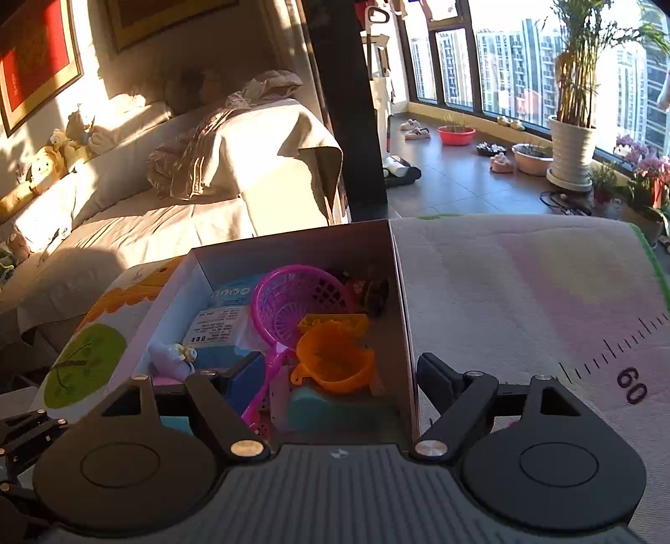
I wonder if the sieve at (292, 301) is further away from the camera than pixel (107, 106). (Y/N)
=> N
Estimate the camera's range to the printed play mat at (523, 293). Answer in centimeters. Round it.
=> It's roughly 24 cm from the lens.
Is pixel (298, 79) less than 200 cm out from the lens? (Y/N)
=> Y
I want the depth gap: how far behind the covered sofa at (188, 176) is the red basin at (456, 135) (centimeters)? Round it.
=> The red basin at (456, 135) is 148 cm farther back.
